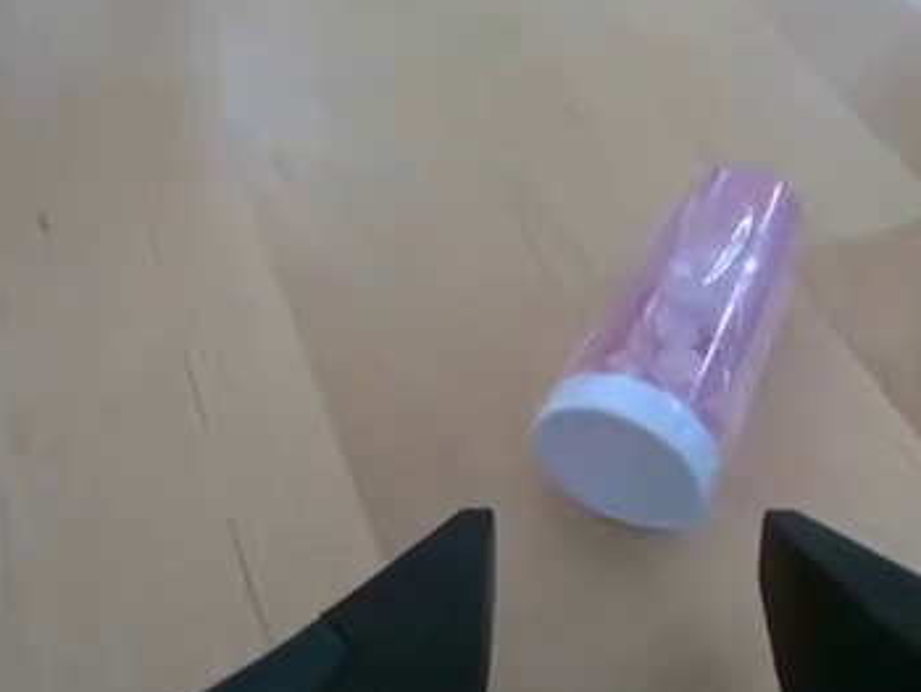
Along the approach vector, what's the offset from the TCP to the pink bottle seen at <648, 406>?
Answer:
0.014 m
